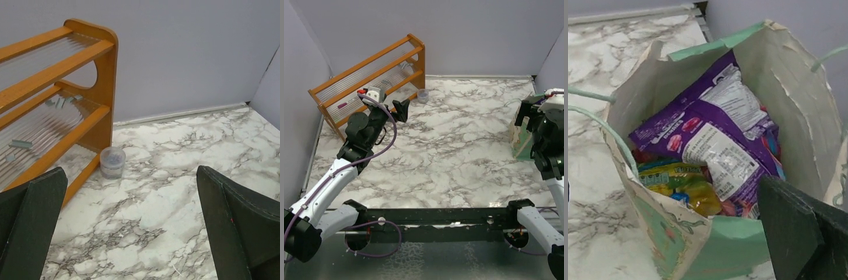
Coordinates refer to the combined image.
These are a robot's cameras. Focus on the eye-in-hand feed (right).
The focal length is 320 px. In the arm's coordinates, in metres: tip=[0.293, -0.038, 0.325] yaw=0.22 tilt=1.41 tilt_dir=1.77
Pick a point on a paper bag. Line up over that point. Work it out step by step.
Paper bag: pixel (692, 250)
Spot straight below the gripper: (648, 277)
Offset right in the image: about 0.029 m
Offset up in the image: about -0.008 m, ignoring height (the point only appears above the landing spot because of the viewpoint)
Image right, in the arm's axes = (cos(yaw), sin(yaw)) = (cos(0.22), sin(0.22)) = (0.976, 0.218)
Image up, in the arm's axes = (-sin(yaw), cos(yaw)) = (-0.218, 0.976)
Move = offset right * image right + offset up * image up = 0.029 * (0.976, 0.218) + (-0.008) * (-0.218, 0.976) = (0.030, -0.001) m
New position = tip + move = (0.293, -0.038) + (0.030, -0.001) = (0.323, -0.039) m
Distance to move = sqrt(0.030^2 + (-0.001)^2) = 0.030 m
Lined up before the move (within 0.02 m)? 0.030 >= 0.02, so no
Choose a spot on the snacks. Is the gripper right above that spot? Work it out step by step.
Snacks: pixel (712, 137)
Spot straight below the gripper: (648, 277)
Offset right in the image: about 0.048 m
Offset up in the image: about 0.082 m
Image right, in the arm's axes = (cos(yaw), sin(yaw)) = (cos(0.22), sin(0.22)) = (0.976, 0.218)
Image up, in the arm's axes = (-sin(yaw), cos(yaw)) = (-0.218, 0.976)
Move = offset right * image right + offset up * image up = 0.048 * (0.976, 0.218) + 0.082 * (-0.218, 0.976) = (0.029, 0.090) m
New position = tip + move = (0.293, -0.038) + (0.029, 0.090) = (0.322, 0.052) m
Distance to move = sqrt(0.029^2 + 0.090^2) = 0.095 m
Lined up (within 0.02 m)? 0.095 >= 0.02, so no
